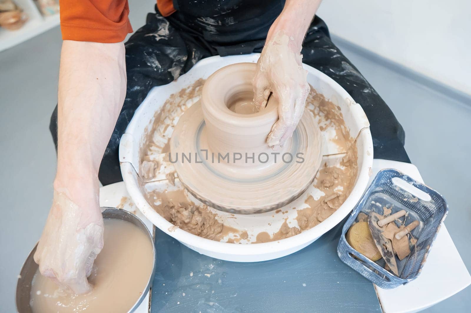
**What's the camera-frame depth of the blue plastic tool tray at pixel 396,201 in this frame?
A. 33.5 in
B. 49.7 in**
A.

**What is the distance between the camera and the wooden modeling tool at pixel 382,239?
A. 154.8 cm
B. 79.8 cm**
B.

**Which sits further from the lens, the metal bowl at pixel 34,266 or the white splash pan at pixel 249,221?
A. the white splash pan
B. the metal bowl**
A.

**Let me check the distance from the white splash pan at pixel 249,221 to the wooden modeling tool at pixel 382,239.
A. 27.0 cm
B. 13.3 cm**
A.

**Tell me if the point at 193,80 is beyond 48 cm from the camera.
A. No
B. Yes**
B.

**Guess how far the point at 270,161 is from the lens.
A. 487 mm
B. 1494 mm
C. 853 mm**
C.

